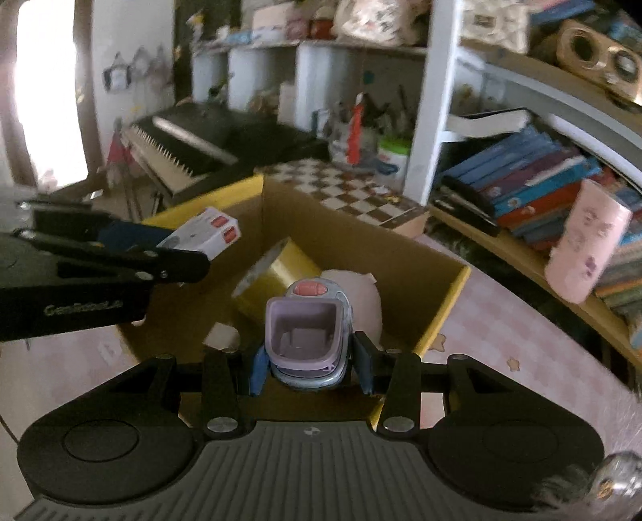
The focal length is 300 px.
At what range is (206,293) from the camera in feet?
1.06

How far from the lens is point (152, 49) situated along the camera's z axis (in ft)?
5.30

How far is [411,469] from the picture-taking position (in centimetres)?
4.2

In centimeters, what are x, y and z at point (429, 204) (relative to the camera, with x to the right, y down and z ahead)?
(20.1, -10.5, 47.2)

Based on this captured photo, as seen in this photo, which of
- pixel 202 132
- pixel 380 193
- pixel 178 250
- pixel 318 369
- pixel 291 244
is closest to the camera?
pixel 318 369

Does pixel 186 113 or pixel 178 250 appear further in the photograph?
pixel 186 113

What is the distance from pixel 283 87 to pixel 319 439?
2.965 ft

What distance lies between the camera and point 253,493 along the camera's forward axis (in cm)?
3.7

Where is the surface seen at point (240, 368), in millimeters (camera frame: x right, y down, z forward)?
(-25, 36, 99)

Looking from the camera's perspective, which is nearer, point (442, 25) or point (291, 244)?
point (291, 244)

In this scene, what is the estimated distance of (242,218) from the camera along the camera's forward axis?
32.1cm

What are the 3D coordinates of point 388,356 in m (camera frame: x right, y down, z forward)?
(0.026, 0.030, 0.095)

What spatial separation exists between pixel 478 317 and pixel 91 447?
1.273 ft

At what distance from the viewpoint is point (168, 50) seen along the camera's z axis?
1.70m

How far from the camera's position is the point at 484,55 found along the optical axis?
298mm

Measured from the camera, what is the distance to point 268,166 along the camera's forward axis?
54.5 centimetres

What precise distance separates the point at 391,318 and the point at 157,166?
63.4cm

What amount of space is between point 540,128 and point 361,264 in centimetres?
38.6

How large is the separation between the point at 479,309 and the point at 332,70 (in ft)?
2.29

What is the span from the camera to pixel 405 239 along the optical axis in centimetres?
24.1

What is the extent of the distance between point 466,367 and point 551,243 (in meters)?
0.45

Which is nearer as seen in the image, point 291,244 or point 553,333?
point 291,244

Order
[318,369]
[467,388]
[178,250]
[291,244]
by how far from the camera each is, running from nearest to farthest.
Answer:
[467,388], [318,369], [178,250], [291,244]
